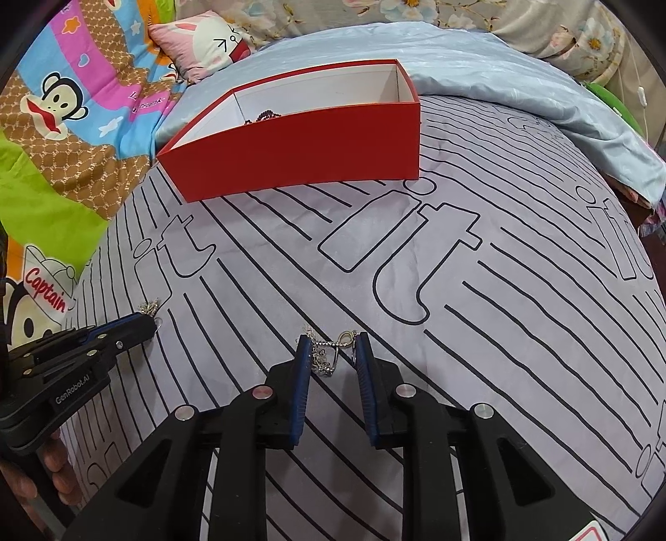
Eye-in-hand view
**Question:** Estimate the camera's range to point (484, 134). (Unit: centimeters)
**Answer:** 20.8 centimeters.

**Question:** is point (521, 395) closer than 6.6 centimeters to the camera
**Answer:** Nope.

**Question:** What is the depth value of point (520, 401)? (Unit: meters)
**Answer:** 0.094 meters.

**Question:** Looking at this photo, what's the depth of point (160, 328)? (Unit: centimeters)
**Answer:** 15.7 centimeters.

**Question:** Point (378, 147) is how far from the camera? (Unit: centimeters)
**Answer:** 16.4 centimeters.

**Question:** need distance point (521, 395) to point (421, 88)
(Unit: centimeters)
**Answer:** 36.5 centimeters.

